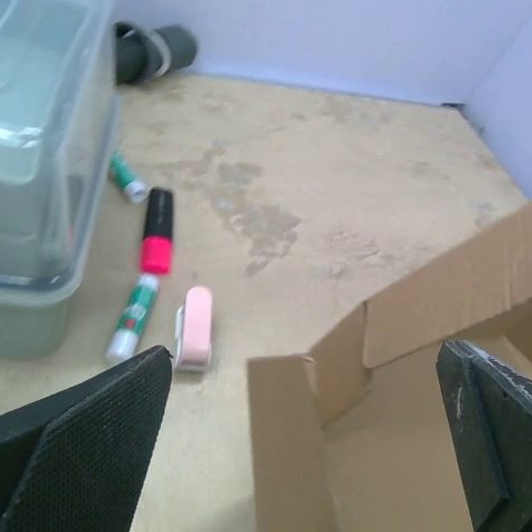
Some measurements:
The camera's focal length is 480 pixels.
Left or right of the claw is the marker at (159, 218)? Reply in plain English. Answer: Left, that's it.
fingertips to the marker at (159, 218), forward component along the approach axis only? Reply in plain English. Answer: About 26.6 cm, forward only.
